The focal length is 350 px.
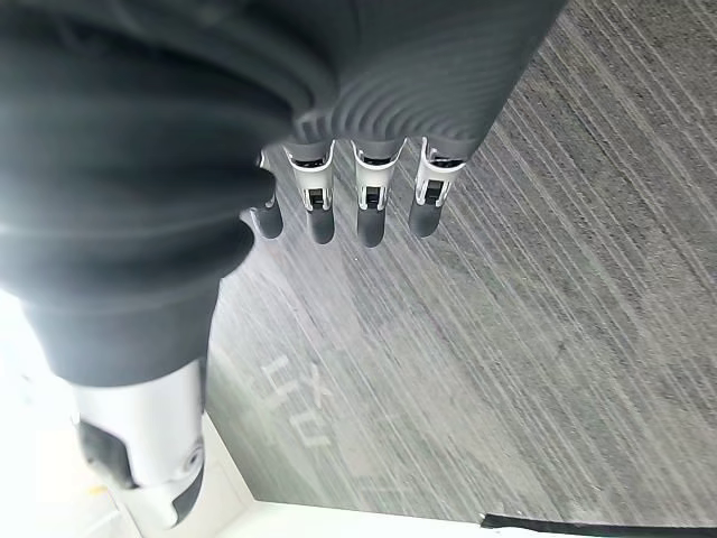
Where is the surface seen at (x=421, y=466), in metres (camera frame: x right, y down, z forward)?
(0.240, 0.551, 1.085)

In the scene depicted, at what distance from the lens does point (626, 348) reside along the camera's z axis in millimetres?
581

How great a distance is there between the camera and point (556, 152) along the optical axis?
1.811 ft

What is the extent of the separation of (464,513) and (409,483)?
0.623 feet

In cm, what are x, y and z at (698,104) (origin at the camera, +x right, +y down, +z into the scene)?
(43.6, -22.4, 42.7)

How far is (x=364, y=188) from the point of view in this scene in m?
0.163

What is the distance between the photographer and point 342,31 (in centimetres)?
5.6

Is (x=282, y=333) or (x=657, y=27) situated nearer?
(x=657, y=27)

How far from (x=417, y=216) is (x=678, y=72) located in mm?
505

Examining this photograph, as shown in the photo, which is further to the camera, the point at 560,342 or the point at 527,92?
the point at 560,342

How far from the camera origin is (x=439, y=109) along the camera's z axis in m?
0.081

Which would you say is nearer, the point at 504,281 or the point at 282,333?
the point at 504,281

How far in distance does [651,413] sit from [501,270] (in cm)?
33.2

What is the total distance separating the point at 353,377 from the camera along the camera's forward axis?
3.858 ft

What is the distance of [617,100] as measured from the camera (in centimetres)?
48.1

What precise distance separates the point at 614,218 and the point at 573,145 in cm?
12.5

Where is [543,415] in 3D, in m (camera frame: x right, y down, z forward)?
(0.412, 0.264, 0.731)

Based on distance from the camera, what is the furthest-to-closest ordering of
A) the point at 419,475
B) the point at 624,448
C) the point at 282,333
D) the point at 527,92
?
the point at 282,333
the point at 419,475
the point at 624,448
the point at 527,92

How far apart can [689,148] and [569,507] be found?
0.729 metres

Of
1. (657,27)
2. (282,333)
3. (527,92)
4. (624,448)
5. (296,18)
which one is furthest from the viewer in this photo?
(282,333)

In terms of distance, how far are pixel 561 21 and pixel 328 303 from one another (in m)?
0.841

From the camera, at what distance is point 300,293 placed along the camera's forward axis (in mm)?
1229

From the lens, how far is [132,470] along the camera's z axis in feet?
0.201
